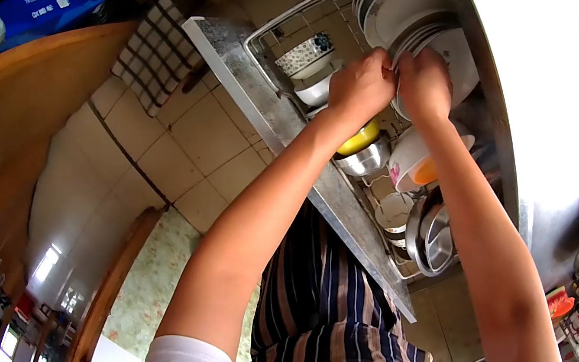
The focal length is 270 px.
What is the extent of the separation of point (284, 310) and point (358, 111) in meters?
0.341

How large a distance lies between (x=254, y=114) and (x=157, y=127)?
987mm

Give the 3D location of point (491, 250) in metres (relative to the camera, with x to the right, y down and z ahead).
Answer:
(0.184, 0.064, 0.187)

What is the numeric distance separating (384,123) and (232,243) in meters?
0.389

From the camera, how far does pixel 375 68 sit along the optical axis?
0.302 meters

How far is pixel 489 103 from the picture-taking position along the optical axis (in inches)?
10.03

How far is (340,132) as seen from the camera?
29.2 cm

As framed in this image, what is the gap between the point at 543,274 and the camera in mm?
375

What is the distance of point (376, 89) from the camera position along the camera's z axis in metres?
0.300

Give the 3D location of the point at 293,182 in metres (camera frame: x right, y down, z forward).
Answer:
(0.004, 0.001, 0.280)

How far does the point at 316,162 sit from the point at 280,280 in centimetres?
28.7

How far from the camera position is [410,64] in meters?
0.300

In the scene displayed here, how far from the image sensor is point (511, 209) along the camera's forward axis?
0.316 m

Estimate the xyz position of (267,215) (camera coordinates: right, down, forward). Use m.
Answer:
(-0.023, 0.035, 0.268)

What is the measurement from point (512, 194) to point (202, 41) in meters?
0.486

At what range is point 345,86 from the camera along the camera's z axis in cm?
31.3

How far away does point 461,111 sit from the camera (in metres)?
0.436
